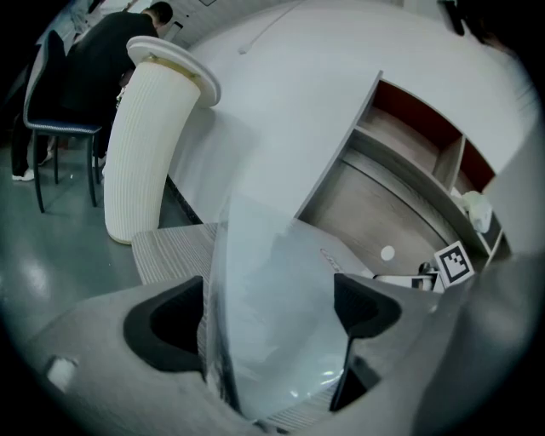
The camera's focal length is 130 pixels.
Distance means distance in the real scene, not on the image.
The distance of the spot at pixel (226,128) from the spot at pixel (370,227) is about 84.8 centimeters.
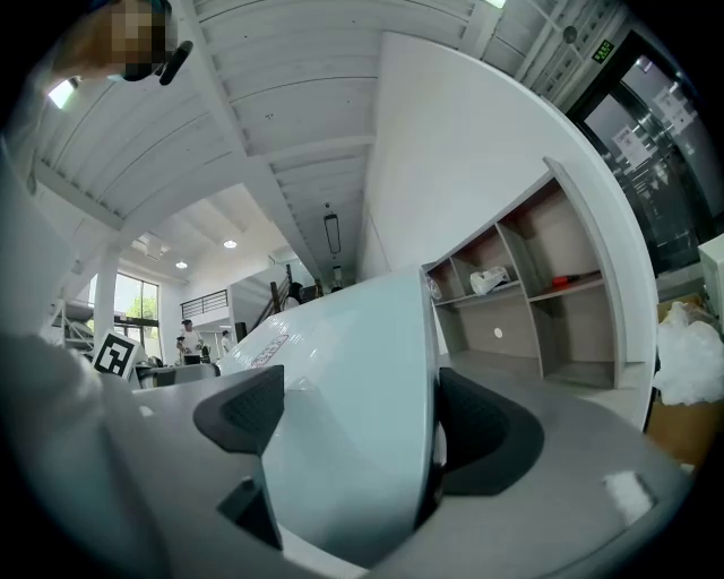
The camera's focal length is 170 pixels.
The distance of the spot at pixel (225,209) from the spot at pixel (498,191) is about 665.5 centimeters.
